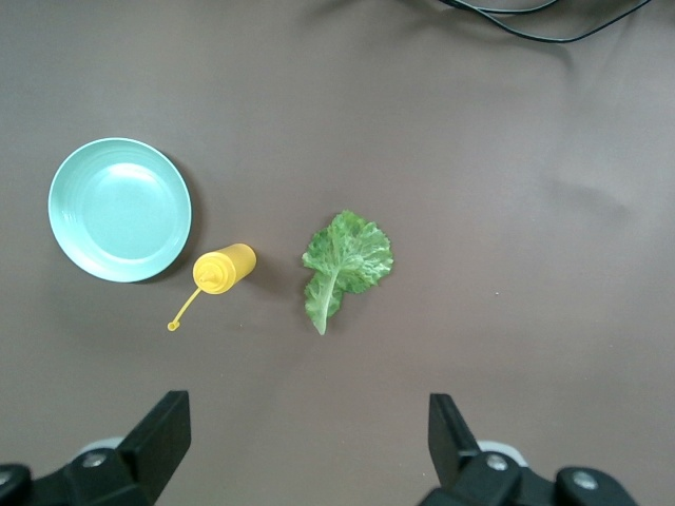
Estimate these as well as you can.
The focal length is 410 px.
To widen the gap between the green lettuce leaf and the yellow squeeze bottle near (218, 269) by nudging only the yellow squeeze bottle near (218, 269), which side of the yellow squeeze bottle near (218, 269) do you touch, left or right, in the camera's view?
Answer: right
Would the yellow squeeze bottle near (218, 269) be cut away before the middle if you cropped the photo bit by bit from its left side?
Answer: yes
